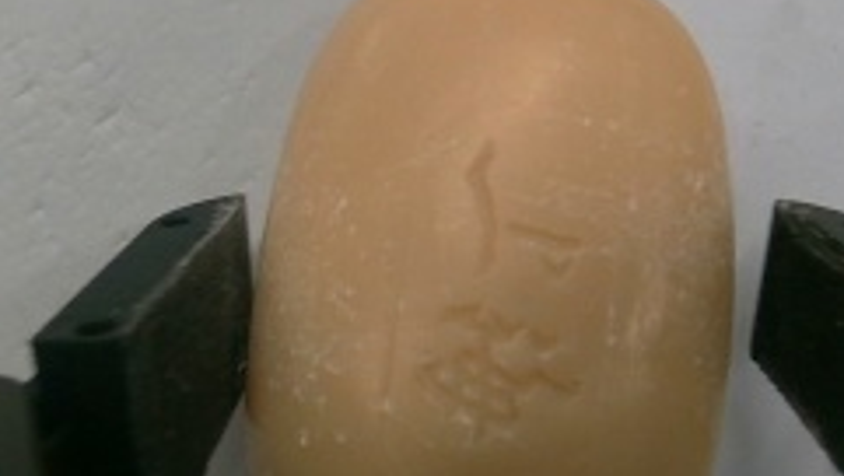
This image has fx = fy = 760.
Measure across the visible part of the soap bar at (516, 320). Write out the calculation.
Actual size ≈ 5.4 cm
Endpoints: (255, 298), (730, 338)
Size in the image = √((730 − 255)² + (338 − 298)²) = 477 px
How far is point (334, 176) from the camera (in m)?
0.082
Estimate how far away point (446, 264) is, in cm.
7.6
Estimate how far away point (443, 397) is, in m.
0.075
